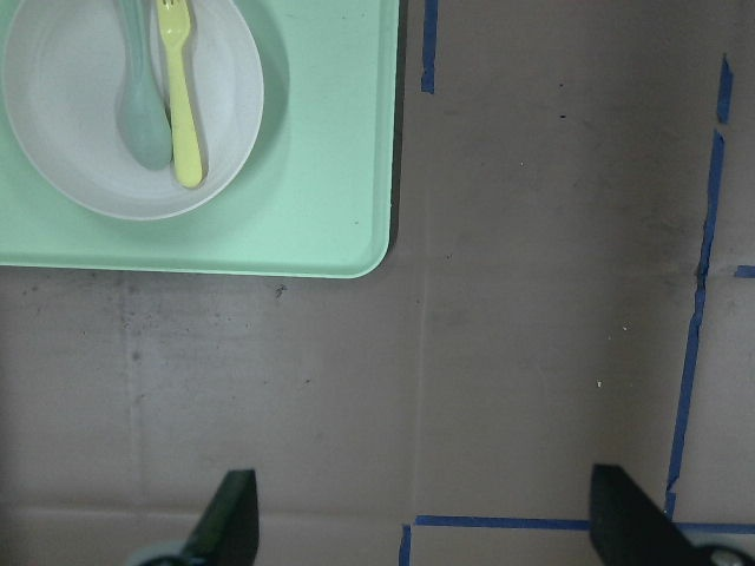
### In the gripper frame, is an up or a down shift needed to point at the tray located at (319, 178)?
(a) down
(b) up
b

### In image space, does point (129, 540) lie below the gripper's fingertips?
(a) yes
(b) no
a

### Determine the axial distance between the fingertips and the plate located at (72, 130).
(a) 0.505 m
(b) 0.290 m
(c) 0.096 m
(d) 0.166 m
b

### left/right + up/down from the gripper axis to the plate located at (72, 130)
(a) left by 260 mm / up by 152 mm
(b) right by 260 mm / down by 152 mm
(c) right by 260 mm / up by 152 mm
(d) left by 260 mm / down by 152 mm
a

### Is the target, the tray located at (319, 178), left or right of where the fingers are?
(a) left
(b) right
a

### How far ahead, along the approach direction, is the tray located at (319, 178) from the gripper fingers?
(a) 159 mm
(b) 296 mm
b

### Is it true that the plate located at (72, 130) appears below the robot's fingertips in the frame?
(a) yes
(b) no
b

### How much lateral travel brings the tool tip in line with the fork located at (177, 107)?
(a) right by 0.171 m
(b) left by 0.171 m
b

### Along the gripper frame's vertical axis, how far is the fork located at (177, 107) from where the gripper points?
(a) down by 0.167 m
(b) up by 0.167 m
b

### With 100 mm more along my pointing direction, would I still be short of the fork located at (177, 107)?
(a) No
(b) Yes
b

